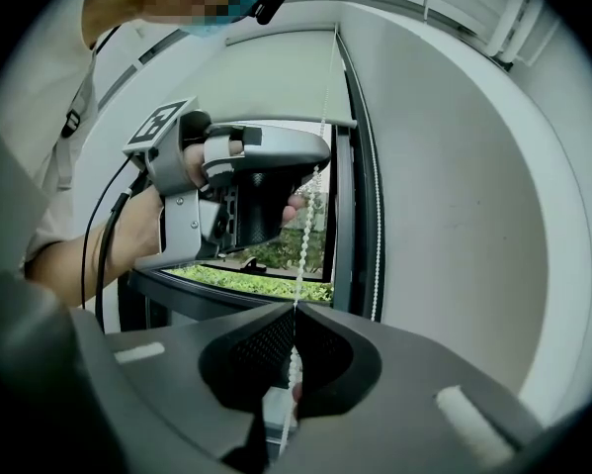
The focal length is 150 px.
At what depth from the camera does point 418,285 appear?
0.138m

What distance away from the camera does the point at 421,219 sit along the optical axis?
14.3 cm

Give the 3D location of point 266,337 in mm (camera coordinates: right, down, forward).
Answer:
(-17, 56, 73)

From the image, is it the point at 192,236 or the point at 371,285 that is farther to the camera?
the point at 371,285

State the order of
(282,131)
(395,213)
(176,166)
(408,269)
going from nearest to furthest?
(176,166)
(282,131)
(408,269)
(395,213)

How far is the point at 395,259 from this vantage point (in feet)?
0.659

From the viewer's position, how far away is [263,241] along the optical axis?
13.9cm

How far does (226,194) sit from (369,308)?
268mm

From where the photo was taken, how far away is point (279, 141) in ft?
0.333

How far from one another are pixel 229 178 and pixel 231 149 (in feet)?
0.078

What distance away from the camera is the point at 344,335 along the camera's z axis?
63 millimetres

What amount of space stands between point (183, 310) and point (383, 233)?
0.491 meters

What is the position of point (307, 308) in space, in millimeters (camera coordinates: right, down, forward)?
(8, 49, 96)

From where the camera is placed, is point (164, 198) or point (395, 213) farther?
point (395, 213)

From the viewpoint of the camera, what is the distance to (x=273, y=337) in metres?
0.079

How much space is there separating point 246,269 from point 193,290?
0.348m

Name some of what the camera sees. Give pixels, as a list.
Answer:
- roller blind (267, 71)

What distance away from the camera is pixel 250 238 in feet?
0.446
